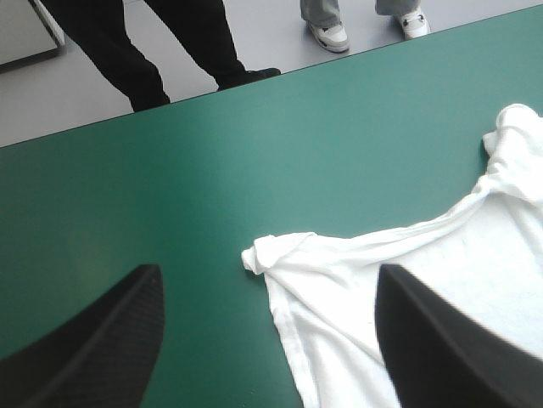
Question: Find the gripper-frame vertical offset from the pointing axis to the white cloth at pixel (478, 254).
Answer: down by 16.5 cm

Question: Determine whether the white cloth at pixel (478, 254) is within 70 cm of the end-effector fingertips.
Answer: yes

